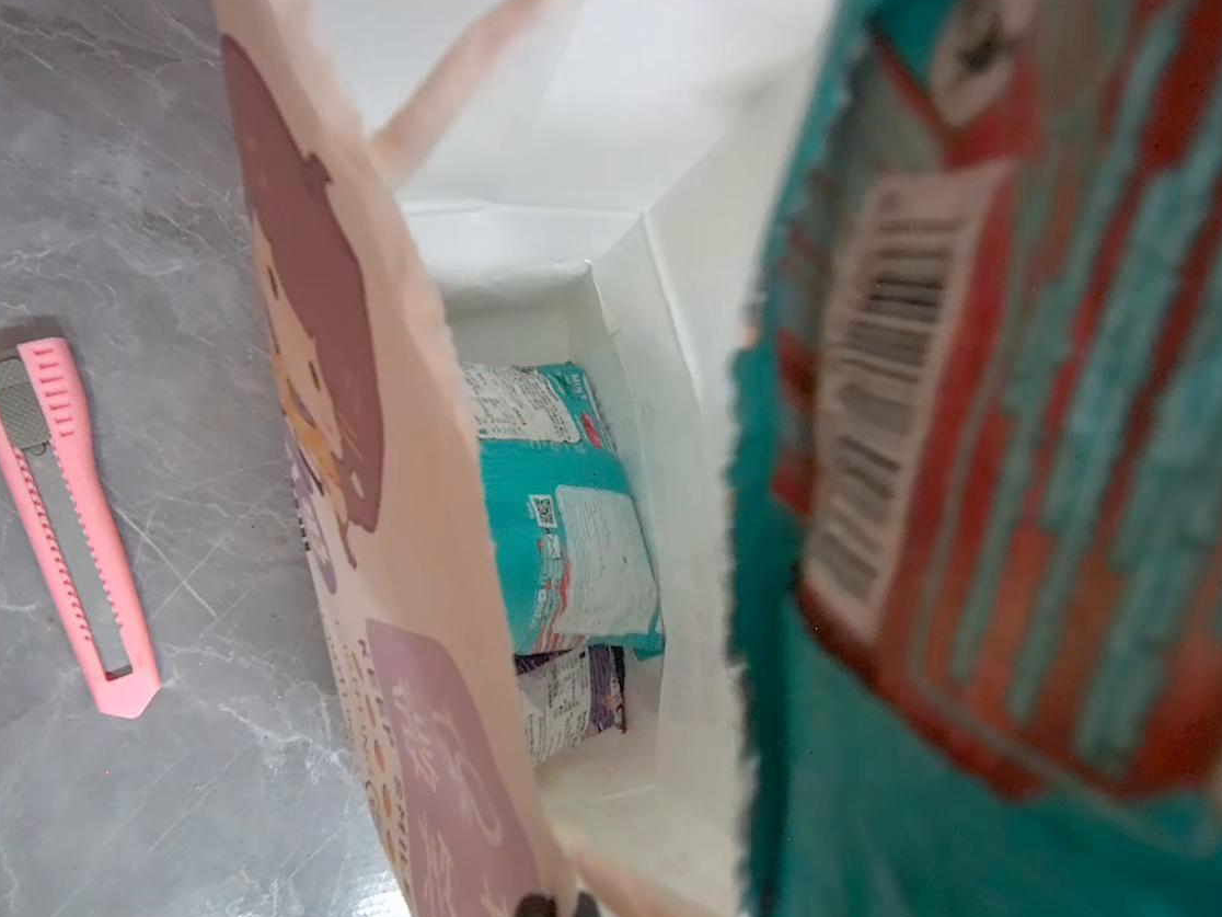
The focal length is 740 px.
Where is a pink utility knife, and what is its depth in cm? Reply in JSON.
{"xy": [33, 402], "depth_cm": 28.5}
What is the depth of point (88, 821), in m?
0.30
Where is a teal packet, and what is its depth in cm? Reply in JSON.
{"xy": [566, 525], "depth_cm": 28.9}
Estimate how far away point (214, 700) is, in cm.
31.6
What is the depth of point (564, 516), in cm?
28.9
